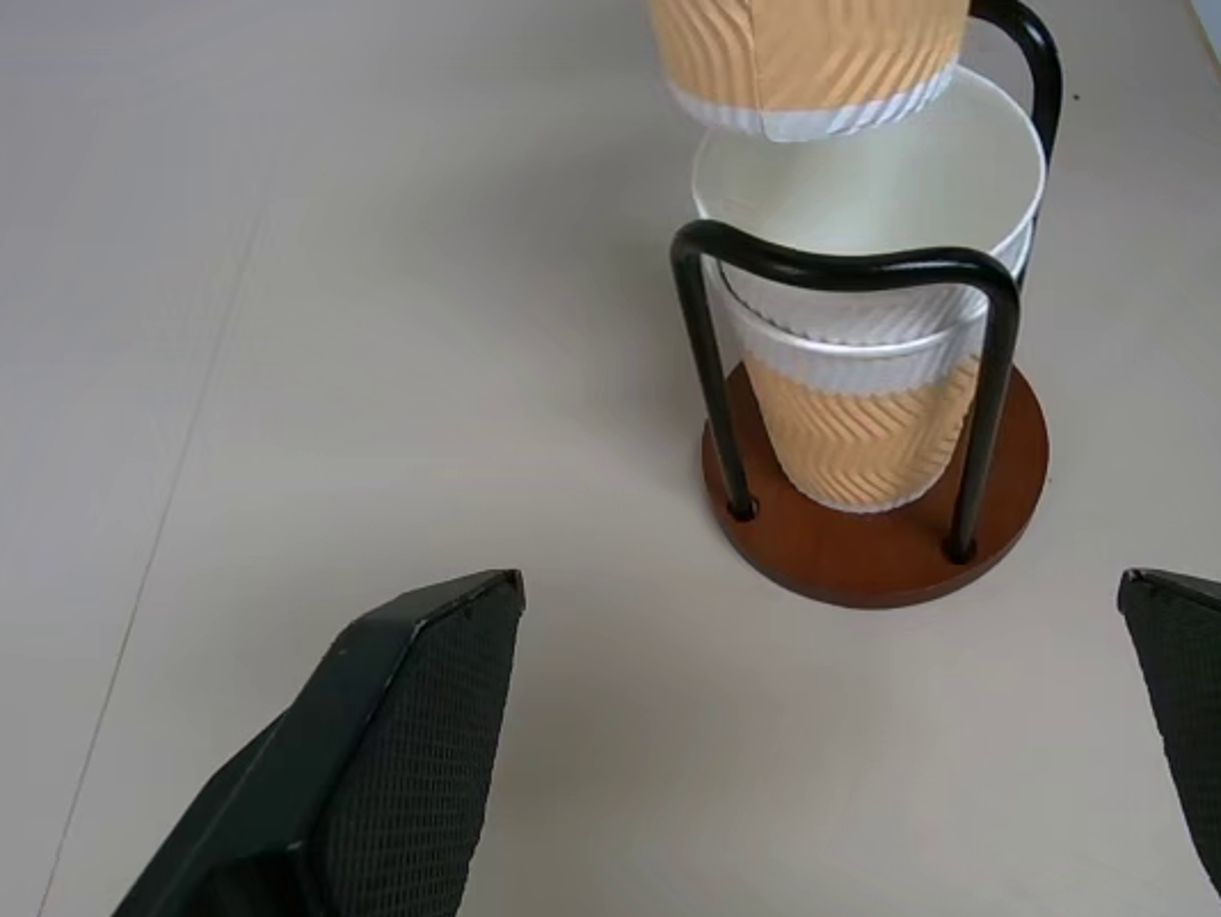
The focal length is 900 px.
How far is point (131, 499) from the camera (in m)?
0.314
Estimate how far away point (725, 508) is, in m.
0.276
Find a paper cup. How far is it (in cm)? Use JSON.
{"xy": [792, 60], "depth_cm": 13.5}
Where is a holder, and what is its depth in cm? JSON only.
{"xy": [883, 561], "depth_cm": 26.0}
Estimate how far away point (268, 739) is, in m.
0.068
